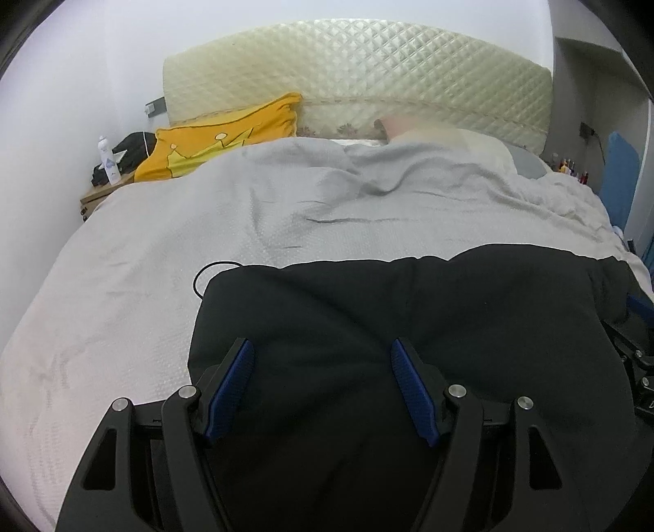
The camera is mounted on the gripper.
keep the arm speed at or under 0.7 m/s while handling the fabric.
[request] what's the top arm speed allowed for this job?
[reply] the arm can go at most 0.7 m/s.
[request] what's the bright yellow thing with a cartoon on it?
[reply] a pillow
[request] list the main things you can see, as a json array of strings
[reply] ["bed", "headboard", "white bedcover", "yellow pillow", "black fabric item", "bedside table", "white bottle", "black cable", "gripper jaws"]
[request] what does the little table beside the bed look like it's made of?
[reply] it looks like it's made of wood.
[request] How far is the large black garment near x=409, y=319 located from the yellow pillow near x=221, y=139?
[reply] I'd say 851 millimeters.
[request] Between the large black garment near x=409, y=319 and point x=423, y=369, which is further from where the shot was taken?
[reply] Farther: the large black garment near x=409, y=319
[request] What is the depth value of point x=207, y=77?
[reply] I'd estimate 710 millimeters.
